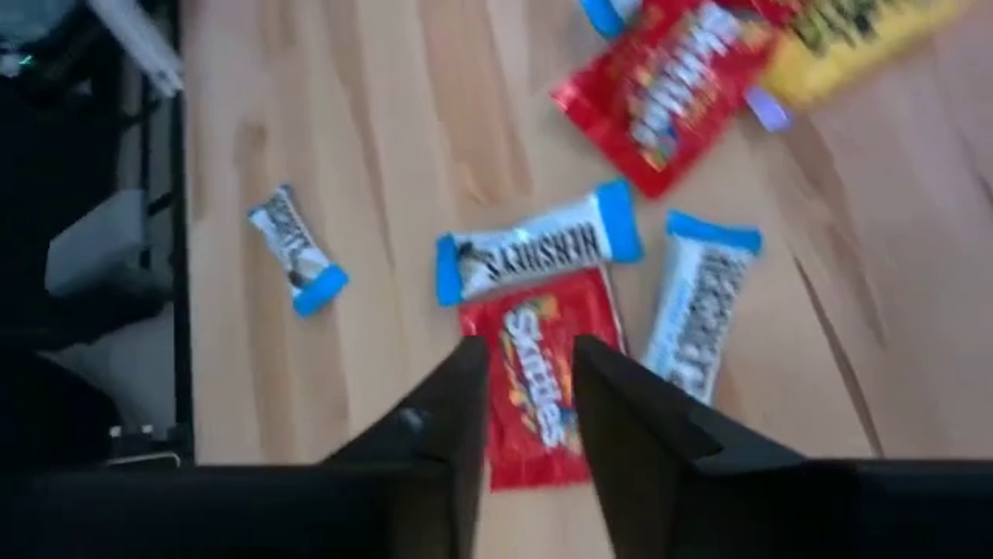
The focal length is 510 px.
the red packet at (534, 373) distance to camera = 21.3 cm.
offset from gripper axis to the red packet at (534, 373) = Right: 0.7 cm, down: 5.7 cm.
